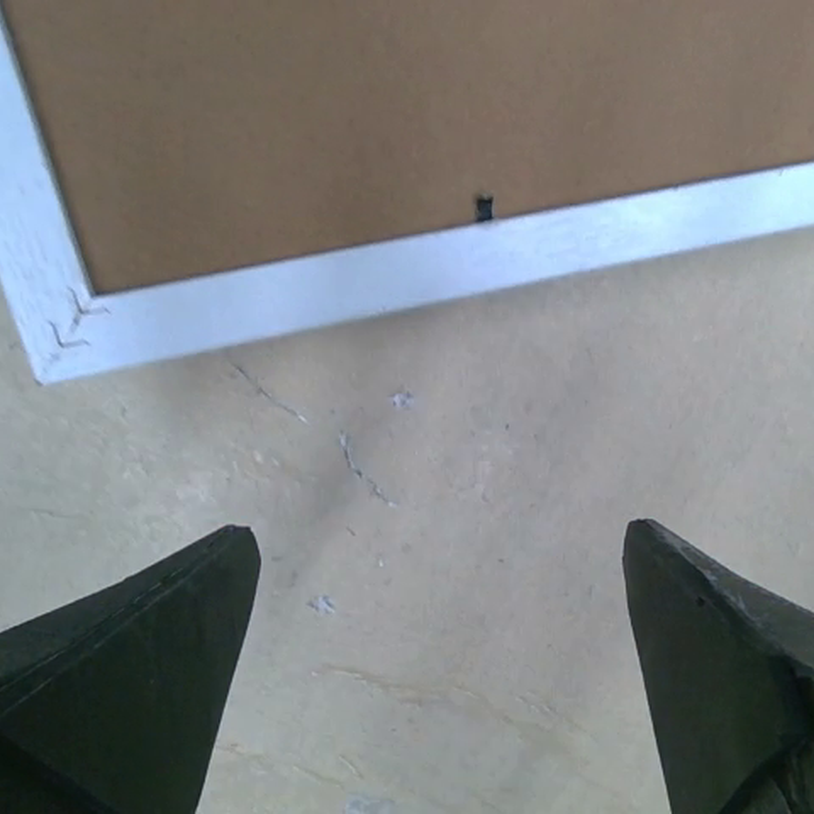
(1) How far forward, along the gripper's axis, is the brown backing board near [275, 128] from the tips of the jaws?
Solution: 0.089 metres
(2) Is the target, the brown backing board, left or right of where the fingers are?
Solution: Left
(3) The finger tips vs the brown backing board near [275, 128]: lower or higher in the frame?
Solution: Lower
